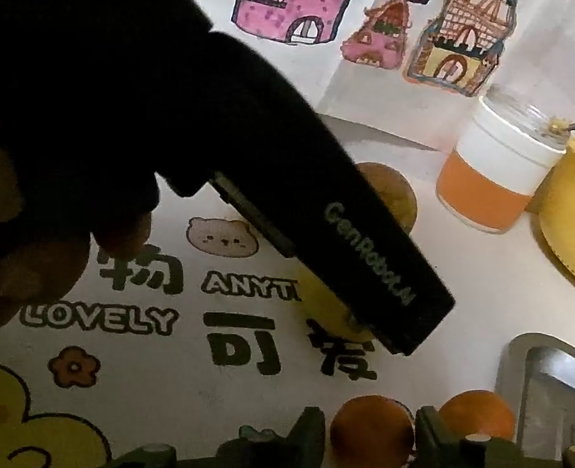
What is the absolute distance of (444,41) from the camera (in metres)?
0.337

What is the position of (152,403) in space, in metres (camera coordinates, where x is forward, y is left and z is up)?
(0.157, 0.049, -0.057)

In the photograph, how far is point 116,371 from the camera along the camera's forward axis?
16.2 cm

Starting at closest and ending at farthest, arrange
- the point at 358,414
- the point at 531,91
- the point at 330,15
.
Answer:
1. the point at 358,414
2. the point at 330,15
3. the point at 531,91

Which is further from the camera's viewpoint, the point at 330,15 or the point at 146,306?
the point at 330,15

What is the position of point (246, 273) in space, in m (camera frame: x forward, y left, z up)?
(0.232, 0.020, -0.019)

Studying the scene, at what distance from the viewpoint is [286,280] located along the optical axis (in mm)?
238

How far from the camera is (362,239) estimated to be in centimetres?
9.7

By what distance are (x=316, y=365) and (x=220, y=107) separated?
140mm

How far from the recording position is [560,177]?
36.2 centimetres

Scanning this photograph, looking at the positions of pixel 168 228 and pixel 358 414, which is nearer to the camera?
pixel 358 414

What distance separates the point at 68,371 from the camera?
155 mm

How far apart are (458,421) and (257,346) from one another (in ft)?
0.287

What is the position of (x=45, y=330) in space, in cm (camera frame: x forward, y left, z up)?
(16.5, 9.5, -3.3)

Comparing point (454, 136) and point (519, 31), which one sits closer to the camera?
point (519, 31)

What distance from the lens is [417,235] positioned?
12.91 inches

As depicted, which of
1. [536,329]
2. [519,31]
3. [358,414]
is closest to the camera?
[358,414]

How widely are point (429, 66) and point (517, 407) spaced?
264 mm

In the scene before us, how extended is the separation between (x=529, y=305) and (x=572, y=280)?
0.102m

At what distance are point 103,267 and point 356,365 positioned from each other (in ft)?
0.399

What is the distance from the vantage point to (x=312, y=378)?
191mm

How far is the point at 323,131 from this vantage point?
86 millimetres

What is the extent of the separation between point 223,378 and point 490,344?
0.160 meters
